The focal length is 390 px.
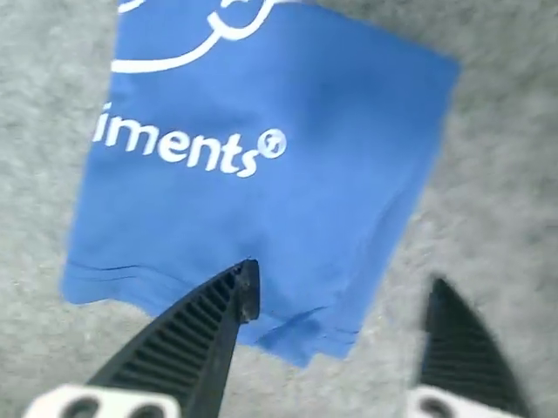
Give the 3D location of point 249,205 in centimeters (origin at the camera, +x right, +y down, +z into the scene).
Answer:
(-2.0, -0.2, 20.4)

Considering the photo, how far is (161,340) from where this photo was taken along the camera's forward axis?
9.2 centimetres

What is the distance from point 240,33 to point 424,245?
136 mm

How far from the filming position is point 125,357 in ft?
0.278

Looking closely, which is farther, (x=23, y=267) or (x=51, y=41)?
(x=23, y=267)

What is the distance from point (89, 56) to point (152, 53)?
0.104ft

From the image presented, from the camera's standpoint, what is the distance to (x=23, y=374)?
255 mm

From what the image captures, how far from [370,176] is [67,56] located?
0.159 meters

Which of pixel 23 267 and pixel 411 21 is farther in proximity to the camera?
pixel 23 267

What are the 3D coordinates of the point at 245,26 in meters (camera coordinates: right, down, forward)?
(-0.019, -0.083, 0.179)

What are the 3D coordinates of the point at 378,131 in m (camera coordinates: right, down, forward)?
(0.043, -0.036, 0.184)

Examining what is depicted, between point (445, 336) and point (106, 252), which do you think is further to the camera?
point (106, 252)

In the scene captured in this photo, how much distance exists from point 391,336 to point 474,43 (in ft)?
0.503

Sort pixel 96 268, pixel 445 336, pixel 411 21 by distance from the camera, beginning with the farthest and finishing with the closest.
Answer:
pixel 96 268, pixel 411 21, pixel 445 336

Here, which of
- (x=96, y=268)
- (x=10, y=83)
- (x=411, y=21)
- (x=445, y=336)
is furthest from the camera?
(x=96, y=268)

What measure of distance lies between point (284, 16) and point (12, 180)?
168mm

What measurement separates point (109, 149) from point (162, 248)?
2.32 inches

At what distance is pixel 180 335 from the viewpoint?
9.5cm

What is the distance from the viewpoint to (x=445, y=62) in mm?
175

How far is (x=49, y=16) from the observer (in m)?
0.186

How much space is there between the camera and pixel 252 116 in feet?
0.623

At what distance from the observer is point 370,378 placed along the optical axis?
23.0 cm

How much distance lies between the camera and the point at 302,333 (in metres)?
0.225
